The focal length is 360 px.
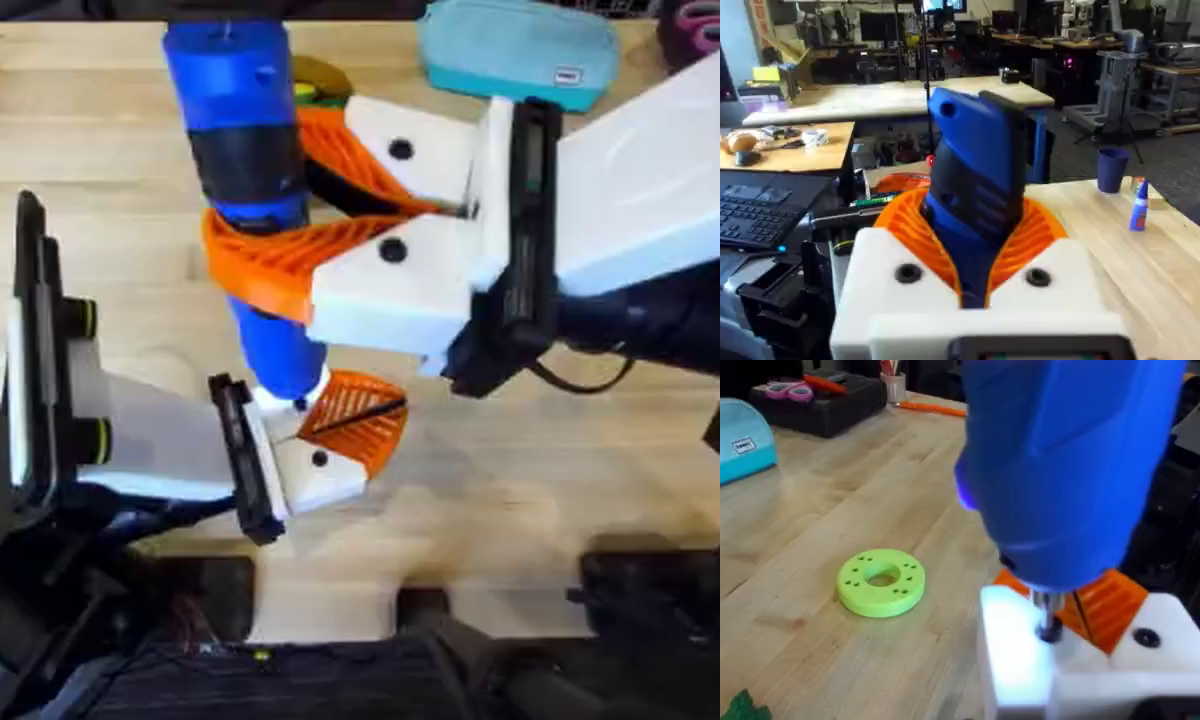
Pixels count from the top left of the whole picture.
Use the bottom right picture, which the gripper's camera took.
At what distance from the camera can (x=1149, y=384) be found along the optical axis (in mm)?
63

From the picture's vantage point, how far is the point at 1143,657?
0.279 feet

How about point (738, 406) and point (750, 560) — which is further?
point (738, 406)

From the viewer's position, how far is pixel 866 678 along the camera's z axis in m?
0.300

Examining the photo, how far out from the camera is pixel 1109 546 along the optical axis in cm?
8.1

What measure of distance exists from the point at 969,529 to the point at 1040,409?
16.56 inches

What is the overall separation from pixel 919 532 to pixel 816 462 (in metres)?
0.242

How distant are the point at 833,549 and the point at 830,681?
0.556ft

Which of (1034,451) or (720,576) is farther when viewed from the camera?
(720,576)

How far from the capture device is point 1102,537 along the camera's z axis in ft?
0.256

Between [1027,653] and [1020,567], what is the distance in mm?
21

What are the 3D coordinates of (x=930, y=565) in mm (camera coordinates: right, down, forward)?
(-34, 29, 419)

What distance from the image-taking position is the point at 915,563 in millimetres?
391

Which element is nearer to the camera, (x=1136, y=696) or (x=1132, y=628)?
(x=1136, y=696)

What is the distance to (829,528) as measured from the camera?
455 mm

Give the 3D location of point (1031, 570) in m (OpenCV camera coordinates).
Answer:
(0.017, 0.007, 0.085)

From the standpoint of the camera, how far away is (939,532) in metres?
0.470
